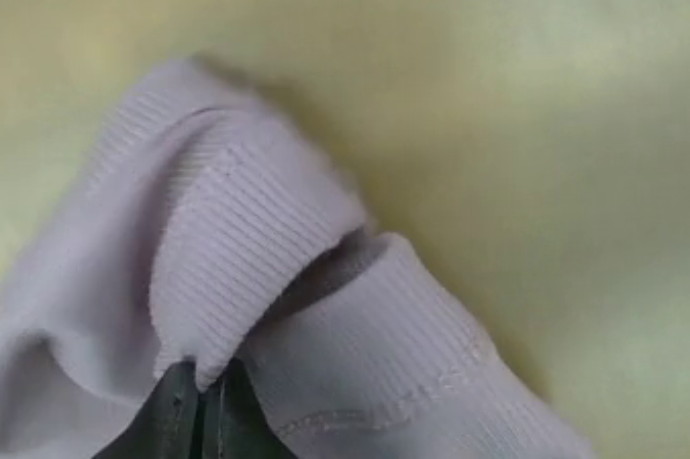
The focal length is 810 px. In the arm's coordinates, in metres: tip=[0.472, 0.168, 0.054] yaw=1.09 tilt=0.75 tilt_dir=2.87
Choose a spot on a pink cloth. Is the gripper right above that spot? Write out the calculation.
Pink cloth: pixel (207, 239)
Where the gripper would land: (231, 354)
Offset right in the picture ≈ 0.001 m
Offset up in the picture ≈ 0.026 m
Picture right, in the arm's axes = (cos(yaw), sin(yaw)) = (cos(1.09), sin(1.09)) = (0.462, 0.887)
Picture up, in the arm's axes = (-sin(yaw), cos(yaw)) = (-0.887, 0.462)
Move = offset right × picture right + offset up × picture up = 0.001 × (0.462, 0.887) + 0.026 × (-0.887, 0.462) = (-0.023, 0.013) m
Goal = tip + move = (0.472, 0.168) + (-0.023, 0.013) = (0.449, 0.181) m
Length of the move = √((-0.023)² + 0.013²) = 0.026 m
Lined up (within 0.02 m)? 0.026 ≥ 0.02, so no
